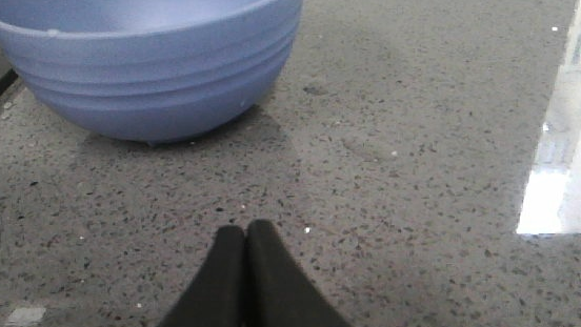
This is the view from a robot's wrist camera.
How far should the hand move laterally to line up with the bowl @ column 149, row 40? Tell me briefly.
3.4 centimeters left.
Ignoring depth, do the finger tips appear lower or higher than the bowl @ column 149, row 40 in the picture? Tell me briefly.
The finger tips are lower in the picture.
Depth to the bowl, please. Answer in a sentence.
It's roughly 17.8 centimeters from the lens.
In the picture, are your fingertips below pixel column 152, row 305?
No.
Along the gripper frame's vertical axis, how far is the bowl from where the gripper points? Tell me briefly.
Target offset 3.5 centimeters up.
